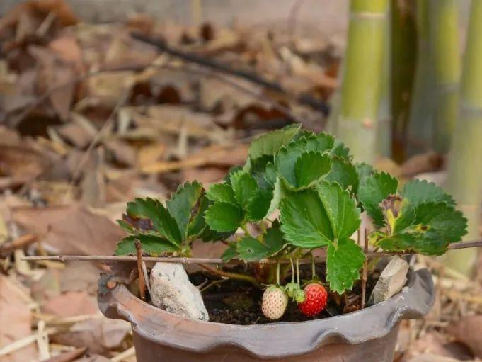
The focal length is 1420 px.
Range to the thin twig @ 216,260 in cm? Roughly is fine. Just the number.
110

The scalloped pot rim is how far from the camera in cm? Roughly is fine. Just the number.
106

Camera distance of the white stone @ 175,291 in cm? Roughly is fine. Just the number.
110

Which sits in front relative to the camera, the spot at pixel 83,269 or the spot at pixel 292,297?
spot at pixel 292,297

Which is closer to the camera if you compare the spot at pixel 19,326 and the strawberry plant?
strawberry plant

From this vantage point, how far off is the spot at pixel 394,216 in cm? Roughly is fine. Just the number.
111

